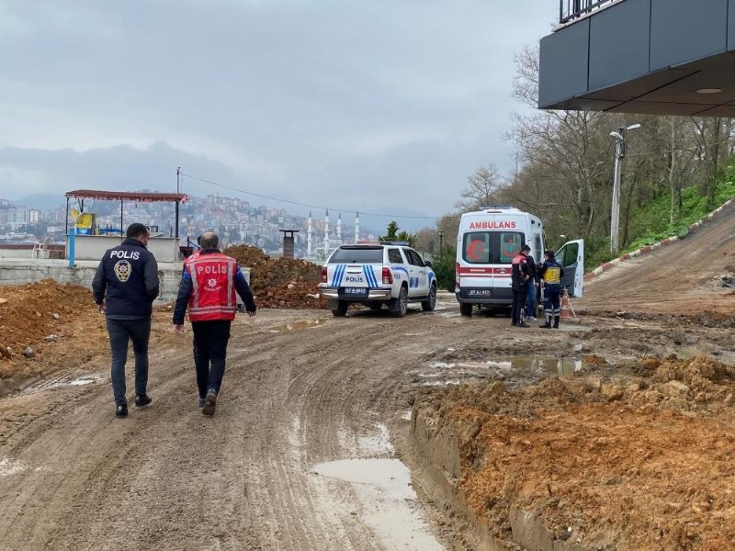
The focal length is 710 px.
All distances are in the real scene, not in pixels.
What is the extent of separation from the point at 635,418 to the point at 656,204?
158ft

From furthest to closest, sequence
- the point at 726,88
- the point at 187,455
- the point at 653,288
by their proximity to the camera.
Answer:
1. the point at 653,288
2. the point at 726,88
3. the point at 187,455

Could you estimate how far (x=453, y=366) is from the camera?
10.3 m

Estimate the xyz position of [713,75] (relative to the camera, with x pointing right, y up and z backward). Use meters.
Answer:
(4.60, 2.65, -9.41)

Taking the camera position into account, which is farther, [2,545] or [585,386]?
[585,386]

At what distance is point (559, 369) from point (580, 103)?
4369mm

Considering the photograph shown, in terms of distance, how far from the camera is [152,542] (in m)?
4.16

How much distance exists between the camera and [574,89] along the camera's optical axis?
35.2 ft

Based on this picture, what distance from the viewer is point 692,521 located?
3312mm

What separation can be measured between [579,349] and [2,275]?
14.8 metres

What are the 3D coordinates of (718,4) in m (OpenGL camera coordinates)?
(4.13, 3.20, -8.36)

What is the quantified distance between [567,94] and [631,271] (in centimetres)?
2223

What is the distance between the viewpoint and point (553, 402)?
21.6ft

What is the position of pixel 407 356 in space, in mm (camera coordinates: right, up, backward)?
(632, -1286, -11211)

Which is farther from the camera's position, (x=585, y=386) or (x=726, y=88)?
(x=726, y=88)

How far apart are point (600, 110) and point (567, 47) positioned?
1862 mm

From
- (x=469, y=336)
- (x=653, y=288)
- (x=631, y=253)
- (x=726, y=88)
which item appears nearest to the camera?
(x=726, y=88)

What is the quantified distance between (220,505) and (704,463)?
10.1ft

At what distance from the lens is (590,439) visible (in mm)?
5016

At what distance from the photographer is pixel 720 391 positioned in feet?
22.7

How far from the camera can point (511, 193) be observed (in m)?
58.5

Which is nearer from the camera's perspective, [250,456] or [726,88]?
[250,456]

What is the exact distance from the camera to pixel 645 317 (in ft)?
61.4
